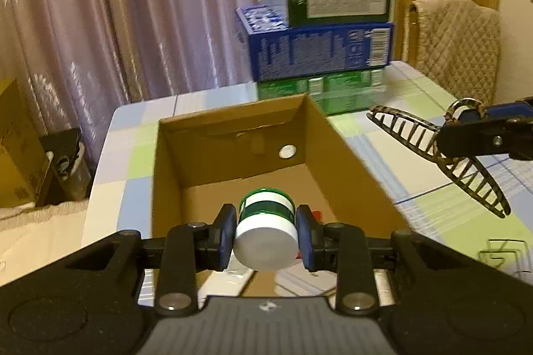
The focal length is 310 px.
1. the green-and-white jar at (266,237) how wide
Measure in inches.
1.0 inches
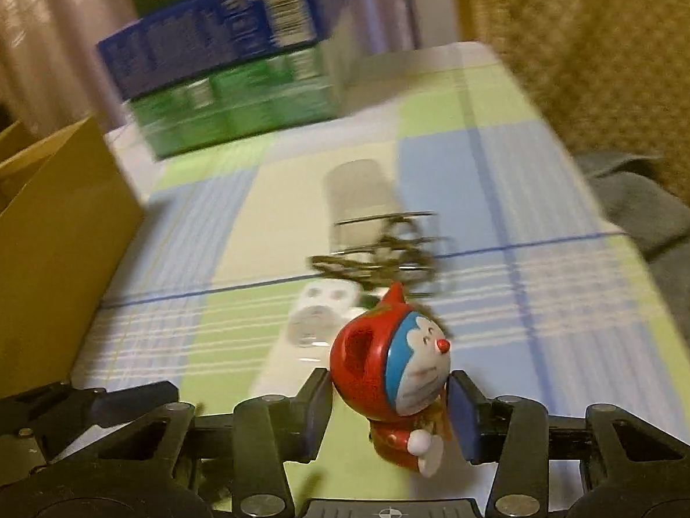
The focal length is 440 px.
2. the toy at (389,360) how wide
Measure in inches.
1.3 inches
